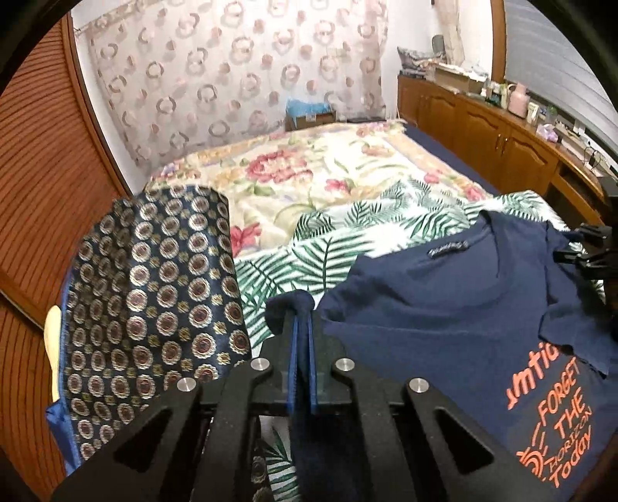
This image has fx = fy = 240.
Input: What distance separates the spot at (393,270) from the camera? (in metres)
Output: The depth is 0.196 m.
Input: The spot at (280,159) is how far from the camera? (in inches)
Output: About 36.3 in from the camera.
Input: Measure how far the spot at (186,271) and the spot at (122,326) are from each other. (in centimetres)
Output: Best guess: 6.1 cm.
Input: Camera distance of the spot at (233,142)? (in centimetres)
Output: 163.6 cm.
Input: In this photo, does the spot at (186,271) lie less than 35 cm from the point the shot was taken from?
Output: Yep.
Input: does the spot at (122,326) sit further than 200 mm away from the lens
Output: Nope.
